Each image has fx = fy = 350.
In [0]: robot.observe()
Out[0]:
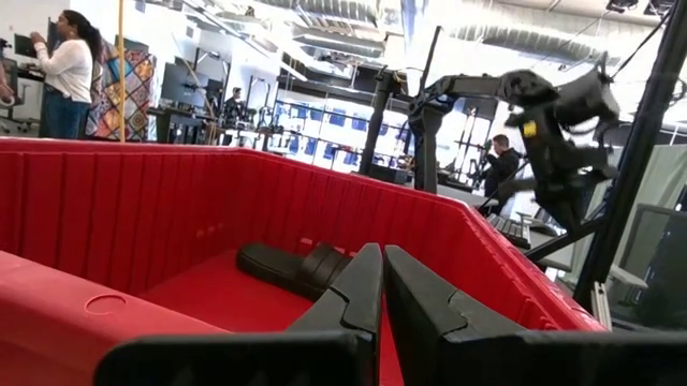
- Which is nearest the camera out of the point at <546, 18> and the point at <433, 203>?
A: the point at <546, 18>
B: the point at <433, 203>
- B: the point at <433, 203>
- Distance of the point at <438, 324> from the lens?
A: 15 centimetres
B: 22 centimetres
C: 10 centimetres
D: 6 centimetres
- D: 6 centimetres
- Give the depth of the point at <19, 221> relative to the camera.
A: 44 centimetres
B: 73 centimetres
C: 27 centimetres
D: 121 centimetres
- C: 27 centimetres
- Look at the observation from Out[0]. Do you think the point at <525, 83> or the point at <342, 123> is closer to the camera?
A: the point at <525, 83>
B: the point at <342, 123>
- A: the point at <525, 83>
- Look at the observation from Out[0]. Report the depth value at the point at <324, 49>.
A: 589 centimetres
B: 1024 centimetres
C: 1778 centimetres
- A: 589 centimetres
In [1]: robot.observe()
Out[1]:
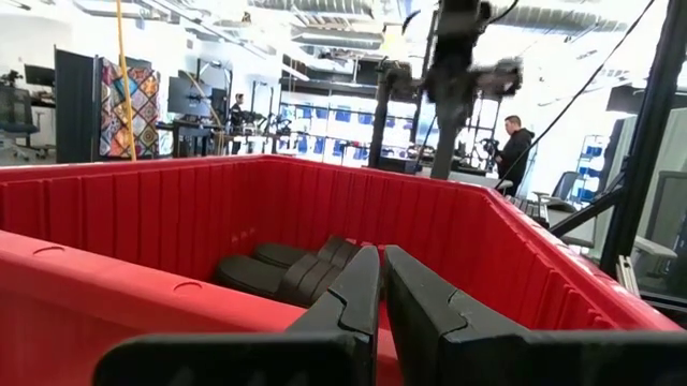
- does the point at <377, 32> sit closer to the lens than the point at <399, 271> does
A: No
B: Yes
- A: No
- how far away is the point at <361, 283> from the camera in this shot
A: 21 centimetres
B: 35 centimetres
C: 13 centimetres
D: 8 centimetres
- D: 8 centimetres
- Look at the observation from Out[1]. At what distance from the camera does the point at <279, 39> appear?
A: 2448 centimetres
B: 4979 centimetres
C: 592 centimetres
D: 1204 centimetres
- C: 592 centimetres
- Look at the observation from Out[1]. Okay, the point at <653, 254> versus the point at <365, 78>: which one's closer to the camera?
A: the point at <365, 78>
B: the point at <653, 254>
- B: the point at <653, 254>
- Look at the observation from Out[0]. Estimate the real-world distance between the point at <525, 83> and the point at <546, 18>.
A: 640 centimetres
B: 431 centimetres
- B: 431 centimetres
